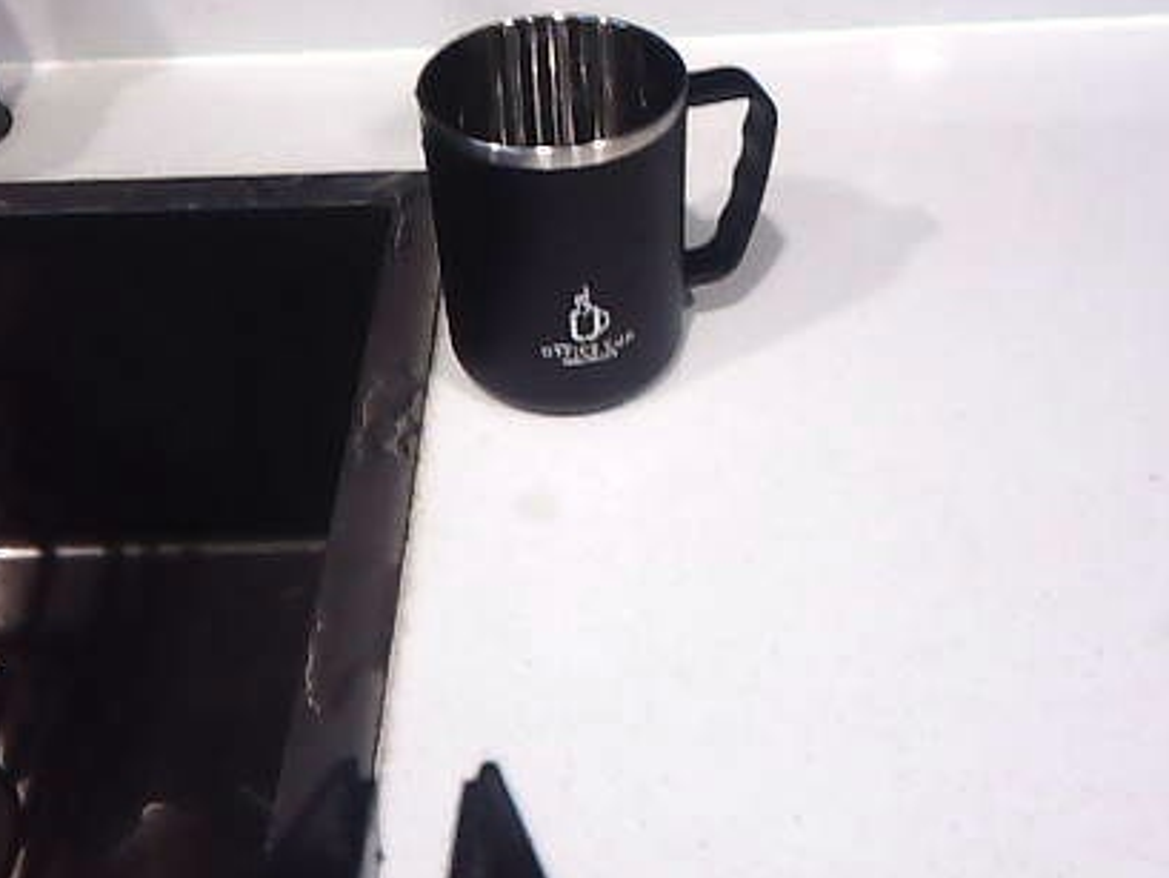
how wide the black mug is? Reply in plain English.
That'd be about 11.5 centimetres.
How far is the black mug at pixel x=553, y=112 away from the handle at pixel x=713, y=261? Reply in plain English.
Around 7.7 centimetres.
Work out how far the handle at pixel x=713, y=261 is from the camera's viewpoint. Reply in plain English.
Its depth is about 45.8 centimetres.
